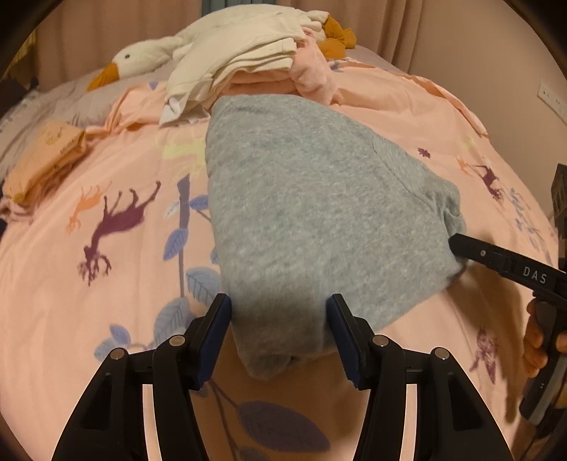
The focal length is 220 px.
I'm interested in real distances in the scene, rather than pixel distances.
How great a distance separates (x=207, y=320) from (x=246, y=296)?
0.029m

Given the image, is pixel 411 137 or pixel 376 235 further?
pixel 411 137

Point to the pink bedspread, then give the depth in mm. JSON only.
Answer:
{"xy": [106, 284], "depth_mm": 136}

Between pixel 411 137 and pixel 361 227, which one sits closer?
pixel 361 227

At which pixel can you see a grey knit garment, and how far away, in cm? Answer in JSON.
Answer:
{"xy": [312, 199], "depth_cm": 14.3}

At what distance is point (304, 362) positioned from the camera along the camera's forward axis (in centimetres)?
11.6

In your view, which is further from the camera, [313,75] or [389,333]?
[313,75]

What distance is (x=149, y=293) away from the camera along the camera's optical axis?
13.7 centimetres

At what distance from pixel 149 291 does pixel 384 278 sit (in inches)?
6.51

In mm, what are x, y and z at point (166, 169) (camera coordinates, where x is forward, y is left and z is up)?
(215, 134, 85)

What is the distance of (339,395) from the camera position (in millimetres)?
103

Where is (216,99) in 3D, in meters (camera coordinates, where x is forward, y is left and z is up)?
(0.284, 0.107, 0.231)

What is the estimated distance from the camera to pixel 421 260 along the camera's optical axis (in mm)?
138

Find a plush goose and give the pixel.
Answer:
(142, 60)

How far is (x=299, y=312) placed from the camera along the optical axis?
0.109 metres

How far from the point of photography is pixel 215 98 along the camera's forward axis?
0.279 meters

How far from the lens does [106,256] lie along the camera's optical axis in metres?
0.151

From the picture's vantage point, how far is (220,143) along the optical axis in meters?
0.171

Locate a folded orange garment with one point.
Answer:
[46,160]

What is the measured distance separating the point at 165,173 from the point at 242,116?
0.109 meters

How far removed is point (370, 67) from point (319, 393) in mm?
622
